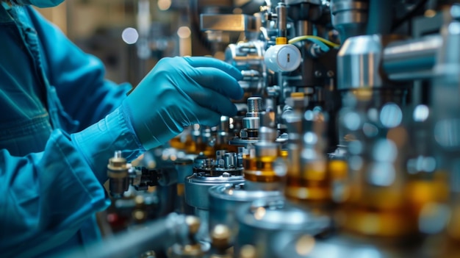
Q: What's the depth to the spot at pixel (364,15) in cm? Use a full sentence.
A: Judging by eye, the spot at pixel (364,15) is 80.2 cm from the camera.
Q: What's the depth to the blue nitrile glove in cm? Use a full sentence.
A: Judging by eye, the blue nitrile glove is 96.3 cm from the camera.
Q: What's the depth to the pressure gauge in cm? Use a full sentence.
A: Judging by eye, the pressure gauge is 88.1 cm from the camera.
Q: What's the depth to the stainless steel cylinder seen at (232,203) in cm? Use a full sentence.
A: Judging by eye, the stainless steel cylinder seen at (232,203) is 70.1 cm from the camera.
